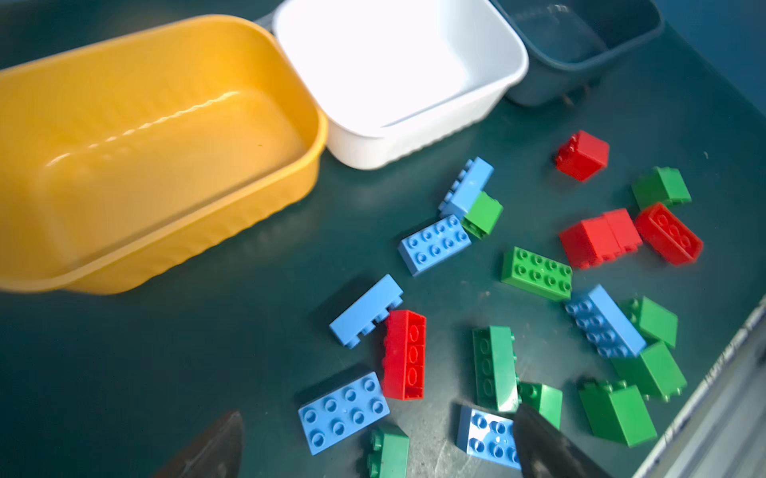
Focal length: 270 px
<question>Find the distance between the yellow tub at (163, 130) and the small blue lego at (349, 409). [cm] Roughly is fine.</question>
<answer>30 centimeters</answer>
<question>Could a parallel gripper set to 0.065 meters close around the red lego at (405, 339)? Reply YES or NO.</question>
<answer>YES</answer>
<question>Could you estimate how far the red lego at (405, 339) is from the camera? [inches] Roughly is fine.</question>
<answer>8 inches</answer>
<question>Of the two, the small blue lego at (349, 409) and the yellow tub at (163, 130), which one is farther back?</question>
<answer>the yellow tub</answer>
